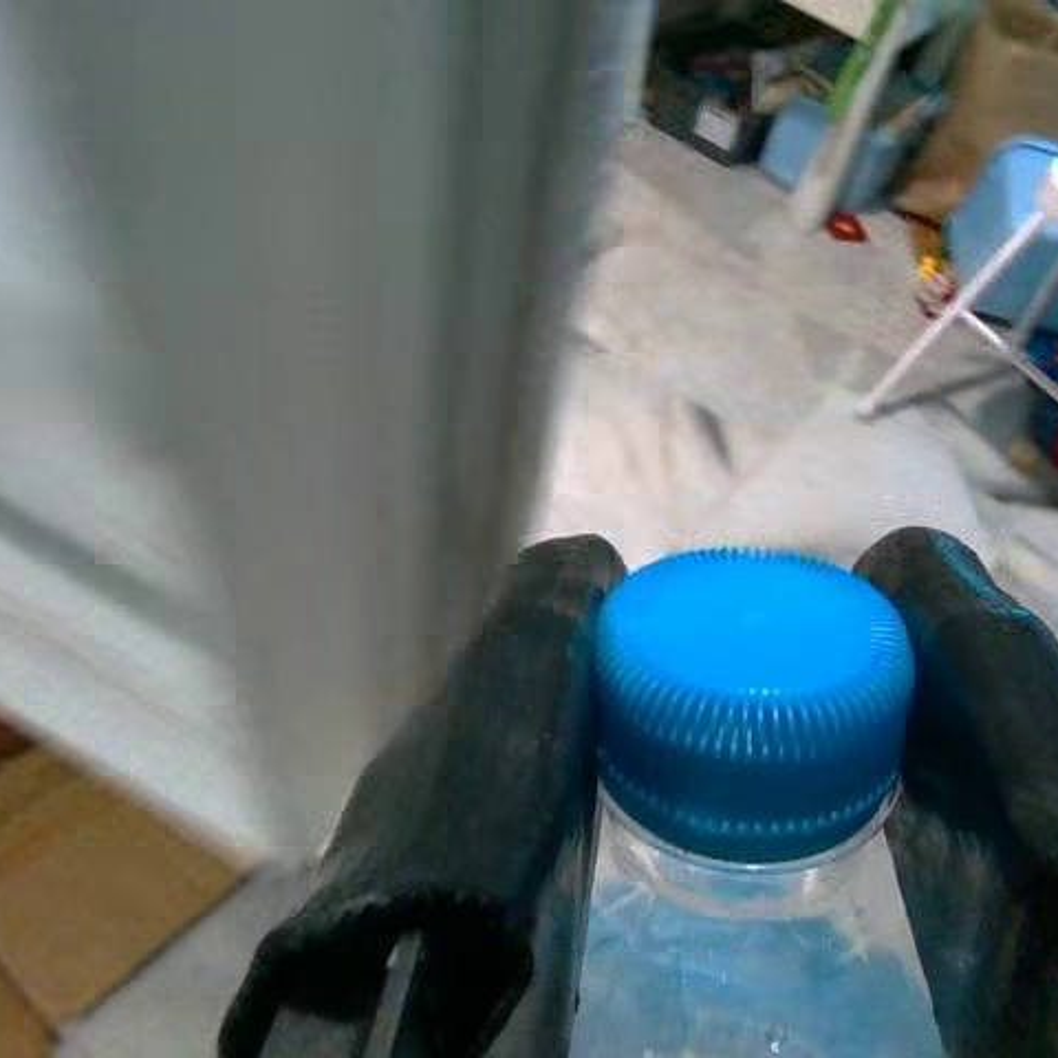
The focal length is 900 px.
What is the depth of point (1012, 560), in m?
1.128
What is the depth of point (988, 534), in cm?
114.6
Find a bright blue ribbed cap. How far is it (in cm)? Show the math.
Position in the image: (754, 691)
Edges: (600, 699), (906, 717)
Apparent size = sqrt((906 - 600)^2 + (717 - 699)^2) = 307 px
Real size ≈ 2.5 cm
Distance = focal length * real size / apparent size = 900 * 2.5 / 307 = 7.3 cm
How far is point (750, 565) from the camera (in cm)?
8.8
